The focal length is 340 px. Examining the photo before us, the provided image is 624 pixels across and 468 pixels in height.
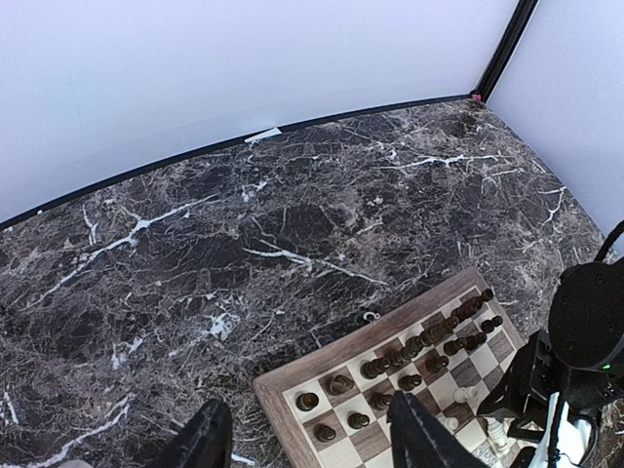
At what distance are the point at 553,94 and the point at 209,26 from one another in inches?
28.16

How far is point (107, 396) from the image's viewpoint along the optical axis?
0.872 feet

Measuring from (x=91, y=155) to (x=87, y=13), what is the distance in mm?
198

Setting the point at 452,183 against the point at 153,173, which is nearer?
the point at 153,173

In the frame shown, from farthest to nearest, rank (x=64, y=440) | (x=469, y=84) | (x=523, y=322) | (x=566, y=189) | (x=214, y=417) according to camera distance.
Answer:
1. (x=469, y=84)
2. (x=566, y=189)
3. (x=523, y=322)
4. (x=64, y=440)
5. (x=214, y=417)

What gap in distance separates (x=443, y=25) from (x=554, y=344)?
58.7 centimetres

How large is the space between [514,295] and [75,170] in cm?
63.0

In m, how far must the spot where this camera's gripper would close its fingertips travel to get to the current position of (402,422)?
0.030

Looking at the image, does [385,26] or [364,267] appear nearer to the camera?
[364,267]

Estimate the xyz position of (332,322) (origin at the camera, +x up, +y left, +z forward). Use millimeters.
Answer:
(-92, -31, 345)

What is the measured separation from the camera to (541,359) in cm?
20.5

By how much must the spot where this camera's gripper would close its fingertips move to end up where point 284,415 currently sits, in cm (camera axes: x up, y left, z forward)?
(-10.2, 1.9, 16.8)

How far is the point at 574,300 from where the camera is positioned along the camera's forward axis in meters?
0.139

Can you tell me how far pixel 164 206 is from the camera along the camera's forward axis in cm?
39.7

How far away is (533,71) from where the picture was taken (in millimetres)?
584

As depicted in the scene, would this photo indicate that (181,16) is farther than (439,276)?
No

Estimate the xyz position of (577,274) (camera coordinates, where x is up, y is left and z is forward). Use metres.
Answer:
(-0.022, -0.151, 0.141)

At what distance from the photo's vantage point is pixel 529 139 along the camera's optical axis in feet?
2.178

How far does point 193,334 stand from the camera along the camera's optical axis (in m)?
0.317

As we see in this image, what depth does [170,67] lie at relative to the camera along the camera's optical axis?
0.357 meters

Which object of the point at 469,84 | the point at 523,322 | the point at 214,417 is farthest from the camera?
the point at 469,84

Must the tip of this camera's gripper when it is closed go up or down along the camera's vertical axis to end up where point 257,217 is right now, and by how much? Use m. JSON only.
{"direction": "up", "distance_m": 0.075}

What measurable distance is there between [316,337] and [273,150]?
10.79 inches

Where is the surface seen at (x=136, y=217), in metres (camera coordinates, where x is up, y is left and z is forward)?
(0.022, 0.210, 0.383)

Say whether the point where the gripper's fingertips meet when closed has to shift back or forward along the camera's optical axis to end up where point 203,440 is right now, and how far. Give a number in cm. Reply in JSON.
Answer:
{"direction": "back", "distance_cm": 2.6}

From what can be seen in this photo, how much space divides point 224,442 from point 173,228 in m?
0.341

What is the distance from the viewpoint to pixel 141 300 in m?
0.327
